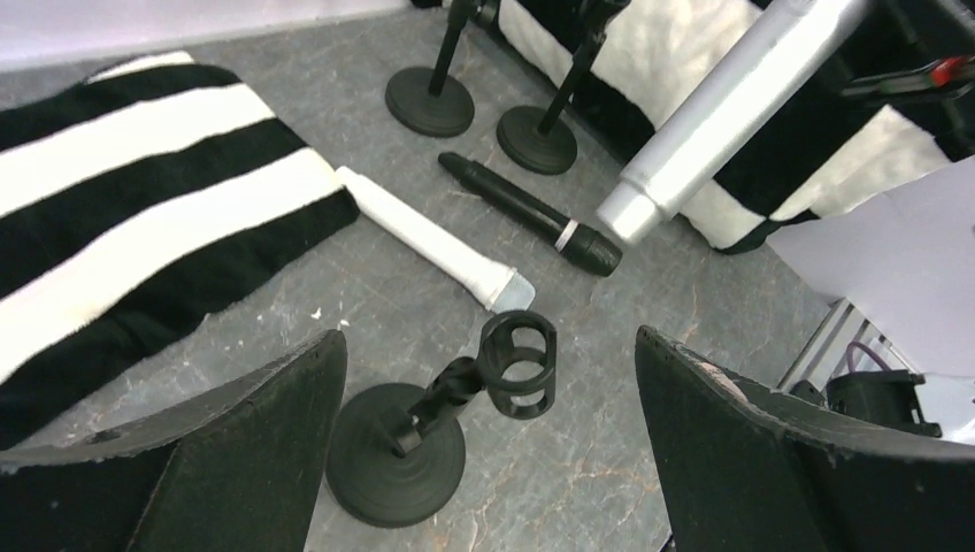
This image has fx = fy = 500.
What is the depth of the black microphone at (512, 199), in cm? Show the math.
Actual span ≈ 23.1 cm
Opposite edges: (443, 153), (614, 267)
Span in the image = √((614 - 443)² + (267 - 153)²) = 206 px
Distance = focal length × actual span / span in the image = 500 × 23.1 / 206 = 56.1 cm
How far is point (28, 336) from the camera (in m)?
0.34
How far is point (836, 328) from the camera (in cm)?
68.9
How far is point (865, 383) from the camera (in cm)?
45.1
